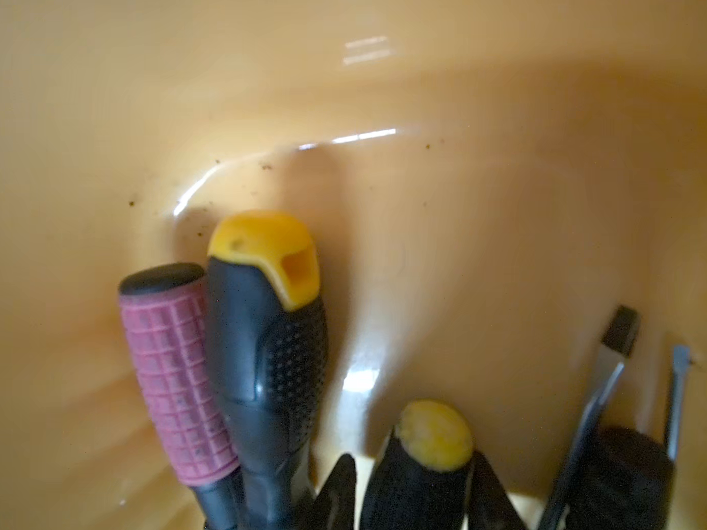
Taken left-right from the claw, the pink-grip driver is located five centimetres to the left.
From the current fingertip position, the black screwdriver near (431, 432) is reached by moving one centimetre to the right, two centimetres up and zero centimetres back.
The pink-grip driver lies at roughly eight centimetres from the camera.
